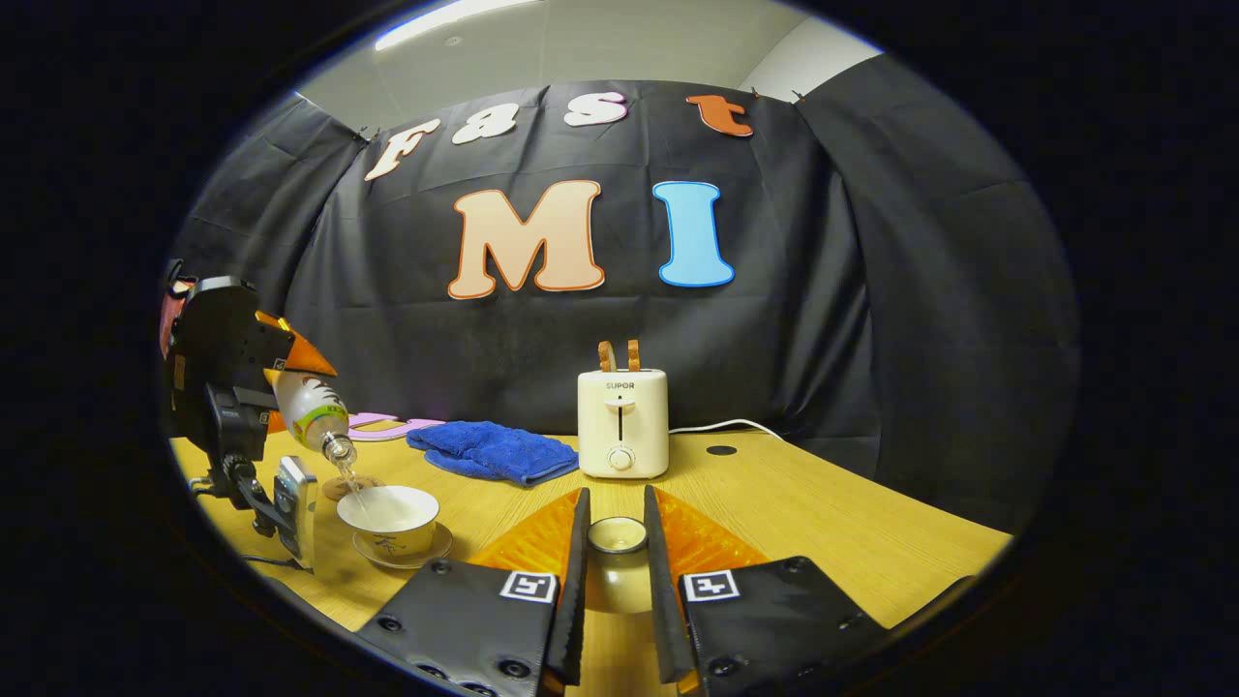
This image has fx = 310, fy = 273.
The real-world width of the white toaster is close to 13 centimeters.
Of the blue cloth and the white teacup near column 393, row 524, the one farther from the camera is the blue cloth.
